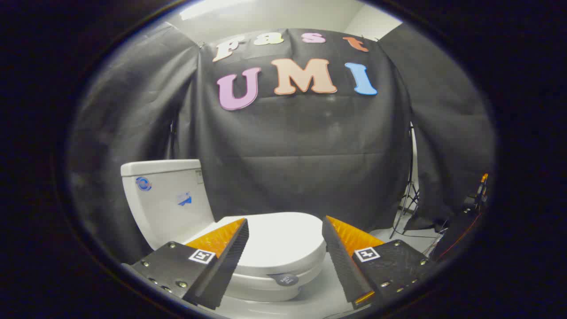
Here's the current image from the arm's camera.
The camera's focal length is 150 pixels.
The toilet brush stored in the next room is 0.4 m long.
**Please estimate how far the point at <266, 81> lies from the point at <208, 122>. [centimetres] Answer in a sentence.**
They're about 46.3 cm apart.

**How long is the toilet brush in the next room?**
It is 0.4 m long.

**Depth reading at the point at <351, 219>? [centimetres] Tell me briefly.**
Looks like 74.1 cm.

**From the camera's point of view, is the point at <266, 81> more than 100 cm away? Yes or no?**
No

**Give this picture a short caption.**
Gripper facing a closed white toilet

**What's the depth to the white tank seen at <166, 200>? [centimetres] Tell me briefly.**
Around 34.2 cm.

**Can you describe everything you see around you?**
A white toilet with its lid down sits in front of me, between the two jaws of my gripper, which have orange inner parts and black-and-white square markers. Behind it hangs a black cloth backdrop with colourful letters spelling "Fast UMI". The view is a round fisheye image with dark edges.

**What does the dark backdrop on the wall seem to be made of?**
It seems to be made of black fabric.

